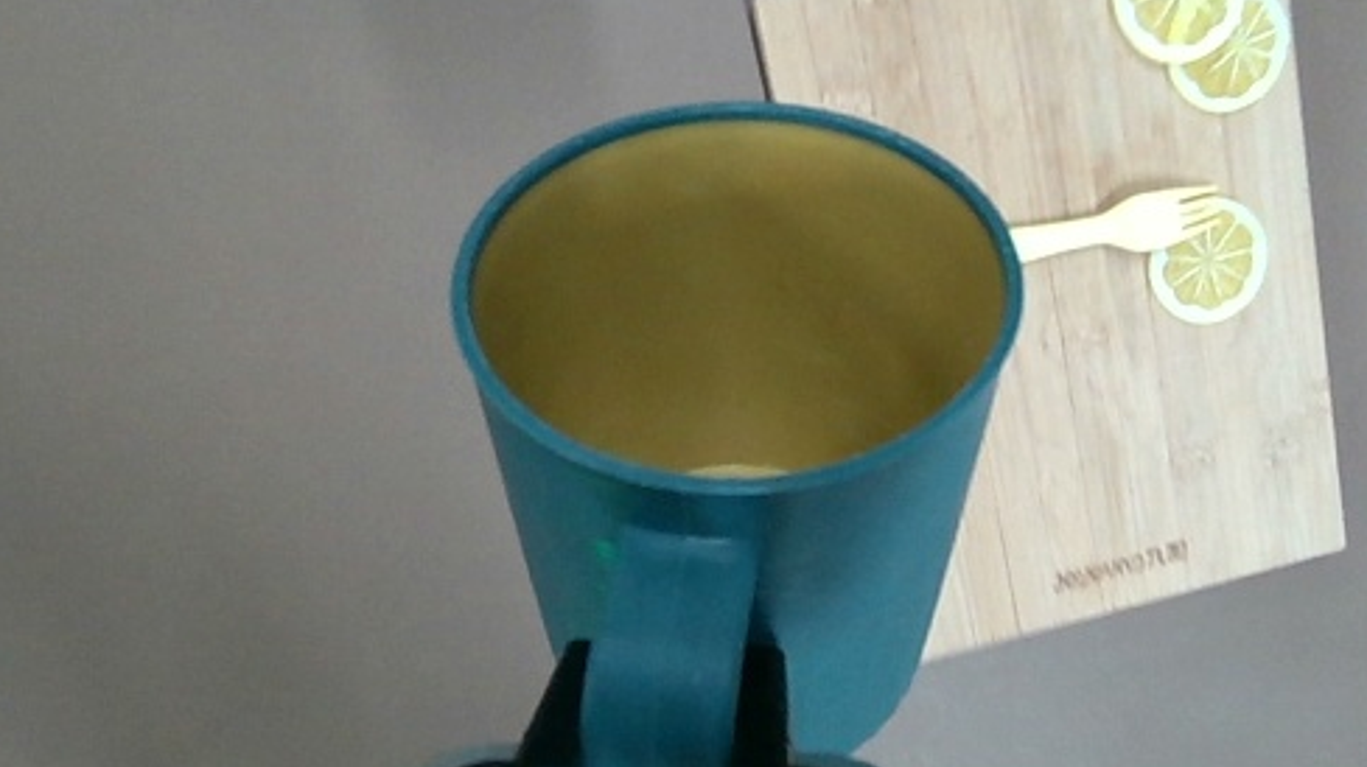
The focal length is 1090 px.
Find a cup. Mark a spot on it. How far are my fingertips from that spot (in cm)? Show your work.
Where the fingertips would meet: at (671, 749), depth: about 16.4 cm
Cup: at (735, 312), depth: about 18.9 cm
Forward = object depth - fingertip depth = 18.9 - 16.4 = 2.5 cm
Right of the fingertips: about 1.0 cm
Down from the fingertips: about -6.7 cm
Distance = sqrt(forward^2 + right^2 + down^2) = sqrt(2.5^2 + 1.0^2 + (-6.7)^2) = 7.2 cm
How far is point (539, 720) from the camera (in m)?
0.137
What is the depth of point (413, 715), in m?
0.534
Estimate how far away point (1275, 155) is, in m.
0.500
